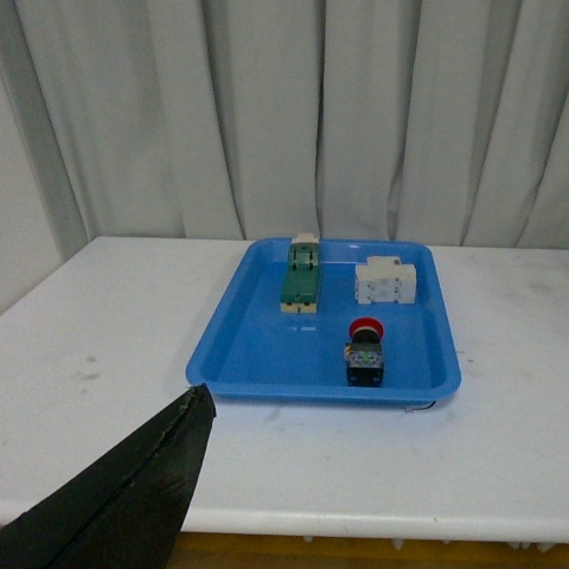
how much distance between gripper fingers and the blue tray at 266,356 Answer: 429 mm.
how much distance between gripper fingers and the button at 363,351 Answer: 371 mm.
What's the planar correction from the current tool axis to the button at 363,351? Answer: 1 mm to the right; 218 mm down.
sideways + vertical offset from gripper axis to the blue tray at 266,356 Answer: 104 mm to the left; 249 mm down.
